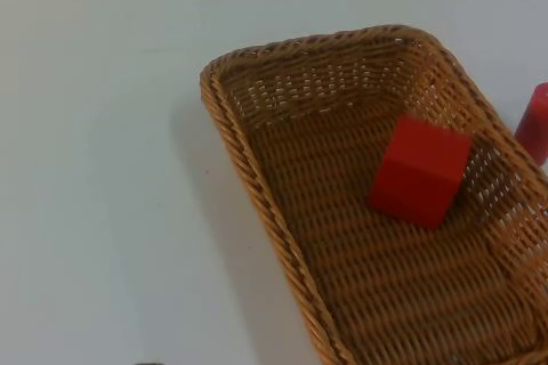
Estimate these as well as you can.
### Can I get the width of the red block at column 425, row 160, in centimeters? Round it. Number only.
5

